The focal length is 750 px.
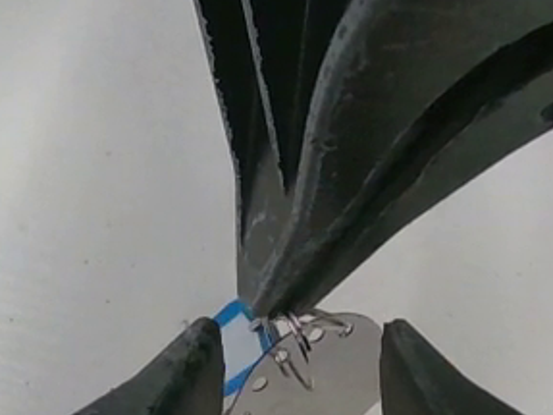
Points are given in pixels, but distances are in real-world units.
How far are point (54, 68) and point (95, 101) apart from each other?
0.067 feet

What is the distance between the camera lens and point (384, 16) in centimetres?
7.8

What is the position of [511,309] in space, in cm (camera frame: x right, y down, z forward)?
(11.1, 4.8, 34.7)

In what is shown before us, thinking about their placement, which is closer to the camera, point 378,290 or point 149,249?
point 149,249

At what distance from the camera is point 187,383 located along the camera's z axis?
0.350ft

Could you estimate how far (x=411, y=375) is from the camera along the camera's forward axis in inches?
4.27

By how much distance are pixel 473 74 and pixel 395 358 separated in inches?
1.96

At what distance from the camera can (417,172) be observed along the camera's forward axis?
11.5 centimetres

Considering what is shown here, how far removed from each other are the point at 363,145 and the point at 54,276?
7.58 inches

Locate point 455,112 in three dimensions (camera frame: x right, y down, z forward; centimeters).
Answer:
(2.5, -1.3, 10.4)

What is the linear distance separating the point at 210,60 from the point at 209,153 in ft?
0.575

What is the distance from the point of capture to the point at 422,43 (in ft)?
0.277

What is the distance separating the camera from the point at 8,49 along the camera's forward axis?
0.305 m

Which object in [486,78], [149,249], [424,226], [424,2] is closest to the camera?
[424,2]

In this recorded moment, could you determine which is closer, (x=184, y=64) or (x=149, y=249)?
(x=149, y=249)

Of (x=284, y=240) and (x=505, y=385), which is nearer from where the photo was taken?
(x=284, y=240)

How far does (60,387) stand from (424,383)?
0.182m

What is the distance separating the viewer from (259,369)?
6.75 inches

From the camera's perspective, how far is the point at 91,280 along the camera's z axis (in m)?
0.277

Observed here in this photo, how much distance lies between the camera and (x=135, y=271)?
28.5 centimetres

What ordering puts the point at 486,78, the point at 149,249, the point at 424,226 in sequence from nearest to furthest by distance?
the point at 486,78, the point at 149,249, the point at 424,226

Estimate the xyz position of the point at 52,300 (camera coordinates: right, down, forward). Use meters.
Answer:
(-0.079, 0.033, 0.269)

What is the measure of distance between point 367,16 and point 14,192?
0.227 m
